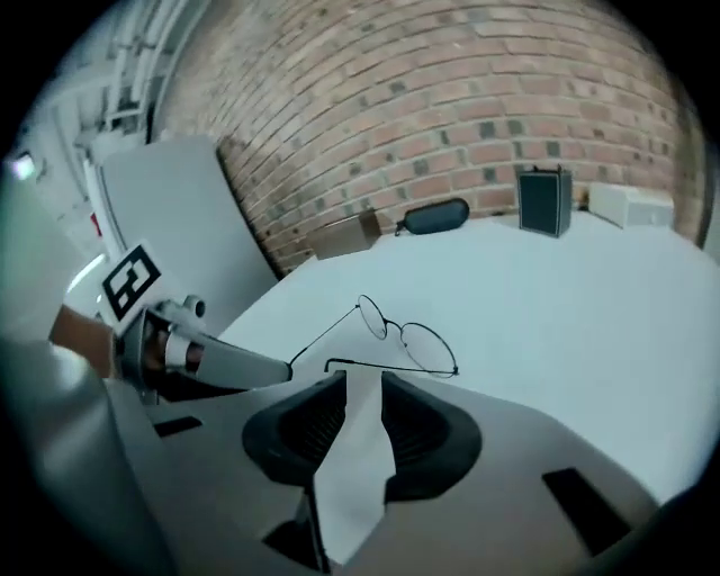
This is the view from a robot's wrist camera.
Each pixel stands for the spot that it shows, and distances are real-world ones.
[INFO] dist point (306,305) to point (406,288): 205 mm.
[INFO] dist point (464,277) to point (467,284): 18 mm.
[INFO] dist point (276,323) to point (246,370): 232 mm.
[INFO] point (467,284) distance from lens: 219 mm.
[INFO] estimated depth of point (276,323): 326 mm.
